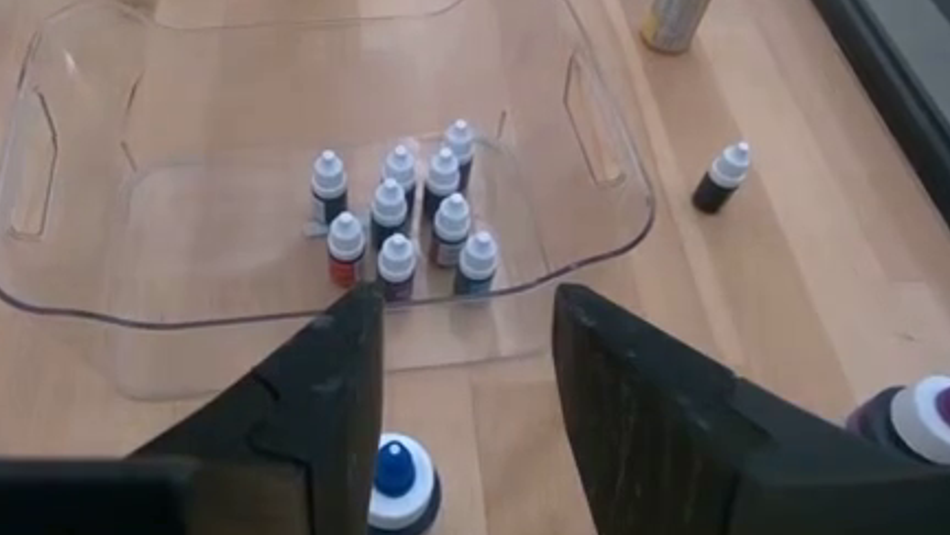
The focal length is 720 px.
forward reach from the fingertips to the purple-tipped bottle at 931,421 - 11.6 cm
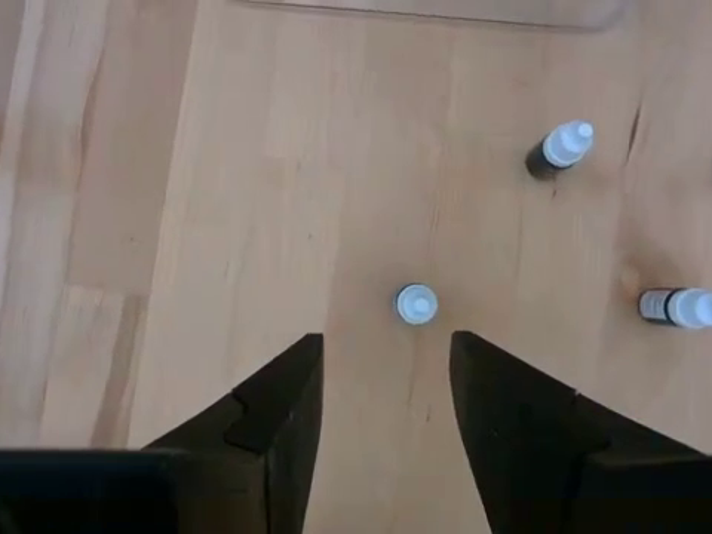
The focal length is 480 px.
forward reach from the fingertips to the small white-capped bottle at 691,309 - 10.1 cm
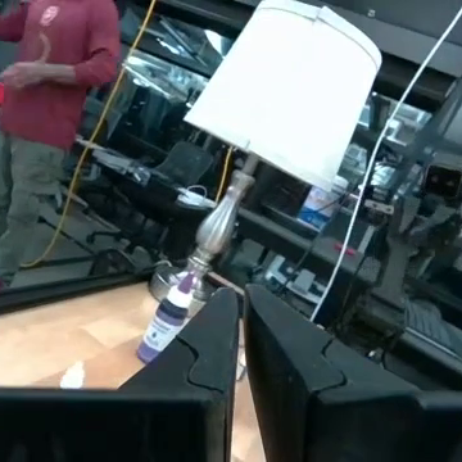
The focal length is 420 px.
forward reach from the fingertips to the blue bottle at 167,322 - 32.9 cm
